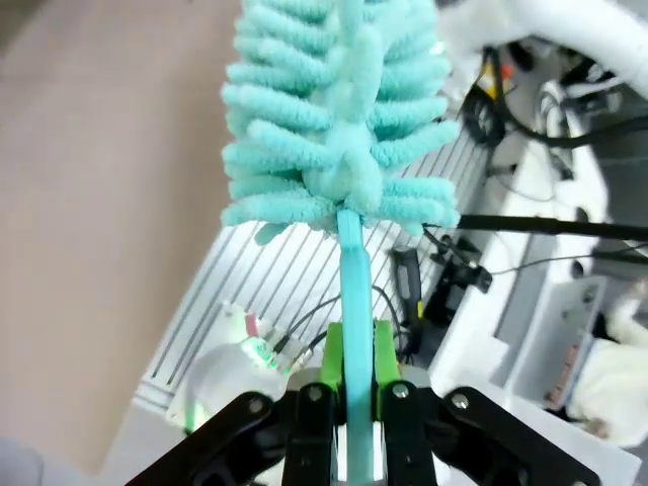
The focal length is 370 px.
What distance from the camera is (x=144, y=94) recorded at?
38.1cm

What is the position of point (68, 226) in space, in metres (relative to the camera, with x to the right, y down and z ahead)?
(-0.301, -0.025, 0.355)

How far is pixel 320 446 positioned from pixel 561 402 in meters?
0.86

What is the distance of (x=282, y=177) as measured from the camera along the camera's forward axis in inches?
4.66

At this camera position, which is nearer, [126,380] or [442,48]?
[126,380]

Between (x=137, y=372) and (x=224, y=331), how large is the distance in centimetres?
20.0

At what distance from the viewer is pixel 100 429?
1.258 ft

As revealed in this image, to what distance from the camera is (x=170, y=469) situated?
7.2 centimetres

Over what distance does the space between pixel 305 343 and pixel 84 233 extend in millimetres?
433

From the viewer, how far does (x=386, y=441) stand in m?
0.08

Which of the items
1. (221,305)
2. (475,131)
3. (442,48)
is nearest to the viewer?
(221,305)

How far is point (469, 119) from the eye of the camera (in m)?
0.84

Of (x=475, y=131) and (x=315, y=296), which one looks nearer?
(x=315, y=296)

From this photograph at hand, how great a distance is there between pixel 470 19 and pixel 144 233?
678 millimetres

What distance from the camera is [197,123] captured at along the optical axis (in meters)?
0.42

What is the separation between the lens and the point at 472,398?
0.10 meters

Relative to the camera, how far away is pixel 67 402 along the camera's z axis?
1.185ft

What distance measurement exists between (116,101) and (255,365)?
415mm

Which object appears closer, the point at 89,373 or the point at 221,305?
the point at 89,373

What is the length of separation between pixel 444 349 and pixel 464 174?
0.42 meters

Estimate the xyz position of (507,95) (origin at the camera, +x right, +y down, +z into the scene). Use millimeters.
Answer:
(474, -398, 822)

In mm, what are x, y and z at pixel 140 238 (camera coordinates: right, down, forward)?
(-222, -12, 400)

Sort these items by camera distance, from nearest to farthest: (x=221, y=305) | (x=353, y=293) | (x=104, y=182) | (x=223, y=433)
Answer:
(x=223, y=433) < (x=353, y=293) < (x=104, y=182) < (x=221, y=305)
